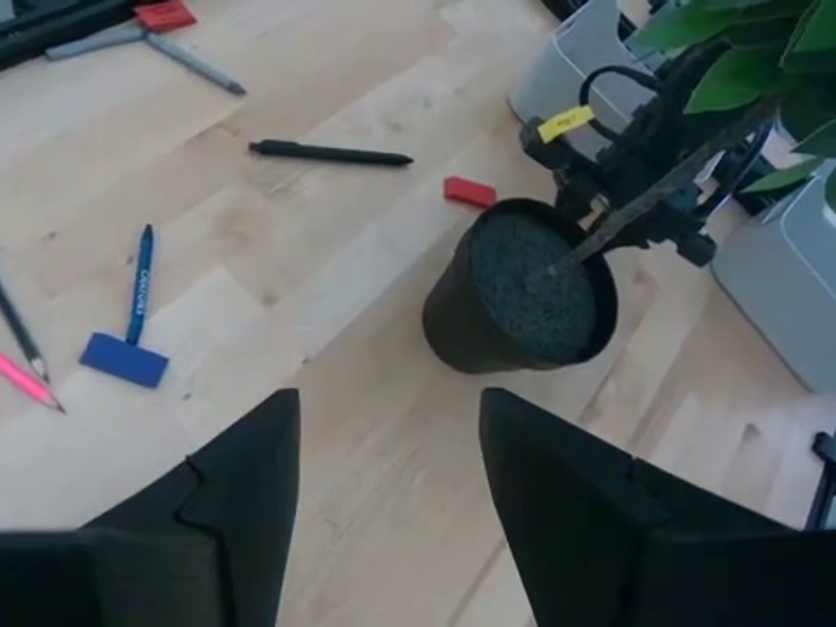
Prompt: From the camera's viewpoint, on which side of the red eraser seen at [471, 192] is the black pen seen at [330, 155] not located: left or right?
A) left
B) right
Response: B

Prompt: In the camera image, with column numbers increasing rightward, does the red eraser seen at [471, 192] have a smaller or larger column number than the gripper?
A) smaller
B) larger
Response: B

